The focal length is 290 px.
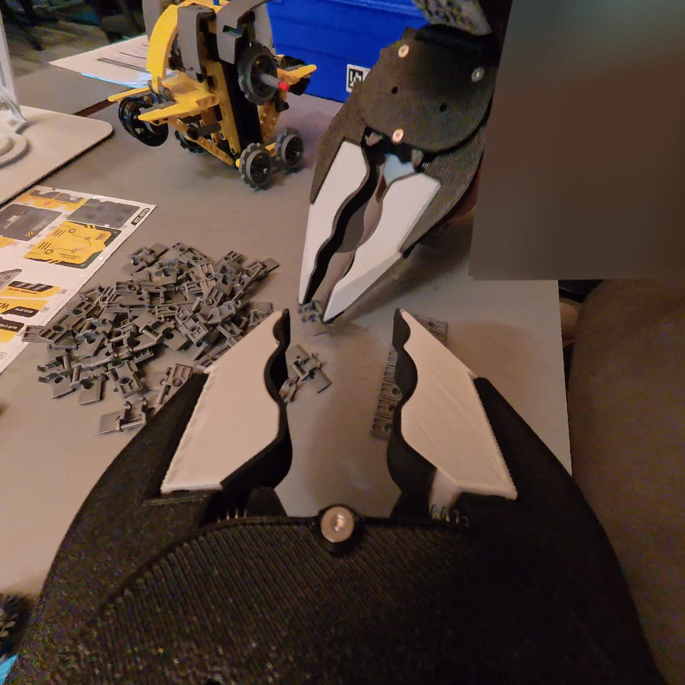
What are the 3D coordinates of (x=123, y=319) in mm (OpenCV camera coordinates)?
(-153, -16, 201)

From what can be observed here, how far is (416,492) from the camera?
60 mm

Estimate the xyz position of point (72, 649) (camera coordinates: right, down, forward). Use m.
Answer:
(-0.038, 0.043, 0.040)

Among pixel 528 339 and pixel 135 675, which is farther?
pixel 528 339

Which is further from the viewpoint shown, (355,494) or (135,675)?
(355,494)

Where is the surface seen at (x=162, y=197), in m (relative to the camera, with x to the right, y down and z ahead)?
(-0.180, -0.146, 0.288)

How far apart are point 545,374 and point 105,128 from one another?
53.3cm

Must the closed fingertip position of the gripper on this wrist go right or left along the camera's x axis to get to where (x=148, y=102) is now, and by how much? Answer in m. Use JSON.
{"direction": "left", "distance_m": 0.171}

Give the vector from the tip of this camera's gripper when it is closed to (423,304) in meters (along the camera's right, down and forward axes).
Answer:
(0.066, -0.016, 0.080)

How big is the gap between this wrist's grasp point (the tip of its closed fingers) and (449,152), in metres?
0.102

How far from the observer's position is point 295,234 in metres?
0.270

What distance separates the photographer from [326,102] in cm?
44.0

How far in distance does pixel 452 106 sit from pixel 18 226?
1.173 feet

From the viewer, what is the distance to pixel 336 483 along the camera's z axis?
0.520 feet

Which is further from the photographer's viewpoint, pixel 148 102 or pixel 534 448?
pixel 148 102

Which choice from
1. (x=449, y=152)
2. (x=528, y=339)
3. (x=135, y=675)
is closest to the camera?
(x=135, y=675)

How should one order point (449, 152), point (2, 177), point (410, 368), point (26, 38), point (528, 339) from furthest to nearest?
point (26, 38)
point (2, 177)
point (528, 339)
point (449, 152)
point (410, 368)

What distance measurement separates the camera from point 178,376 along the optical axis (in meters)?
0.172

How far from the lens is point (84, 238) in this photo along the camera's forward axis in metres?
0.251

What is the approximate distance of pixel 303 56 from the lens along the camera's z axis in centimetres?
41.1

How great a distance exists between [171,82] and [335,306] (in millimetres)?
270

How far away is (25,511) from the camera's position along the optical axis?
0.143 metres

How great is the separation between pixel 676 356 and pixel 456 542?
7.53 inches

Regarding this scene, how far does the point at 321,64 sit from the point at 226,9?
258 millimetres

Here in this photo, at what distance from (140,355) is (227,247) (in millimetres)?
119

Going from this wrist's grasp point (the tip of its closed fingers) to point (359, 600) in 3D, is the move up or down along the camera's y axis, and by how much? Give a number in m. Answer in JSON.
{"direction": "down", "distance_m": 0.053}

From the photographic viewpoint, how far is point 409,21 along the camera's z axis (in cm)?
33.7
